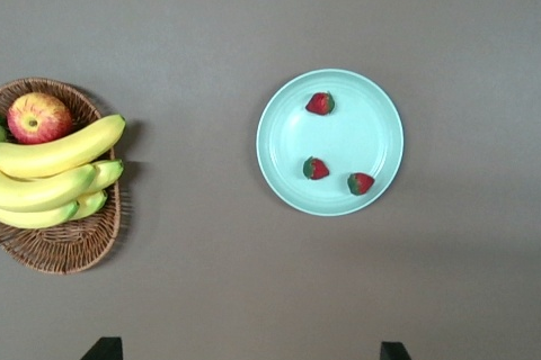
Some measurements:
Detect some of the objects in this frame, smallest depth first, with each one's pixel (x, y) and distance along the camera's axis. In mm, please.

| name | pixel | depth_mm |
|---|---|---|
| red apple | [34, 117] | 556 |
| yellow banana | [108, 171] | 578 |
| red strawberry | [322, 104] | 579 |
| red strawberry | [358, 183] | 590 |
| red strawberry | [313, 168] | 594 |
| yellow banana | [89, 204] | 595 |
| turquoise plate | [364, 132] | 607 |

